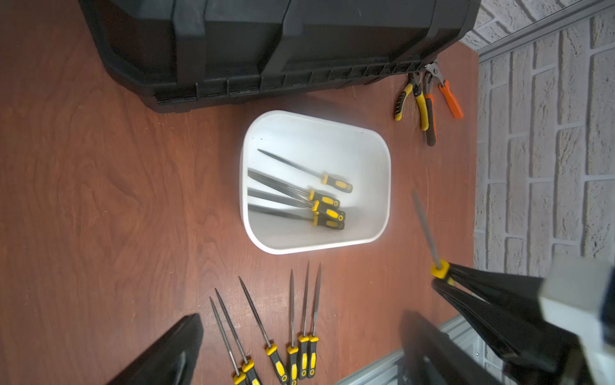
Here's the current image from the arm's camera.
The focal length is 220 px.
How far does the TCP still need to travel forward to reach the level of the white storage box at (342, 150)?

That'd be 31.6 centimeters.

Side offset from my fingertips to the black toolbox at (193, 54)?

Estimate: 7.1 centimeters to the left.

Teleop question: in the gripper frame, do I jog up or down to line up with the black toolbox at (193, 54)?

The gripper should go up.

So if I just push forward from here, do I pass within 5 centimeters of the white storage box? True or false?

false

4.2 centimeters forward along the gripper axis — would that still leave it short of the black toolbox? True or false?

true

